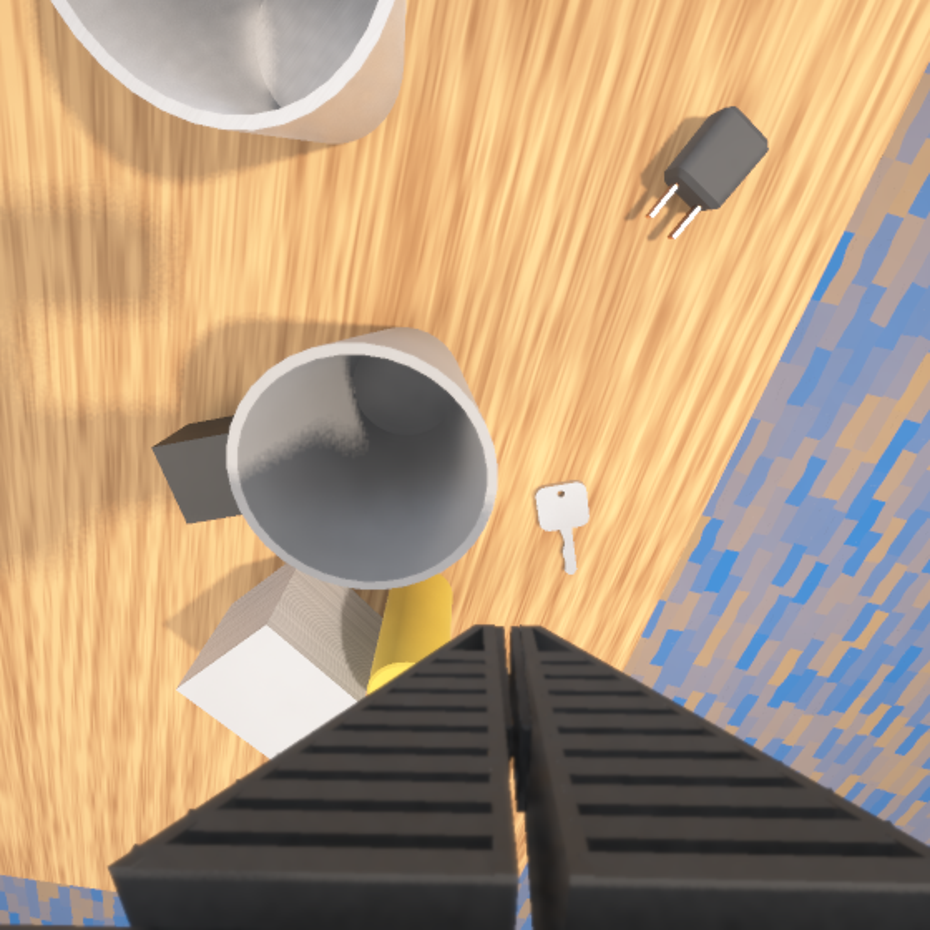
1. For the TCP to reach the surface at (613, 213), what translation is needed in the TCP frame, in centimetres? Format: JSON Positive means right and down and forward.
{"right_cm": 5.2, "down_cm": -8.9, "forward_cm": 16.5}
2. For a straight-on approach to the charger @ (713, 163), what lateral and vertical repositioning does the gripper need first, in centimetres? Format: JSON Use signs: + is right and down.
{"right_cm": 8.2, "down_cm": -10.3}
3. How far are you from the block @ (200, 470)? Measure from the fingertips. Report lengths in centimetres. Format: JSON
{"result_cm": 18.7}
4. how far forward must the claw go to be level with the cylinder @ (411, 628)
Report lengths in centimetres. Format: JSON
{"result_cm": 12.2}
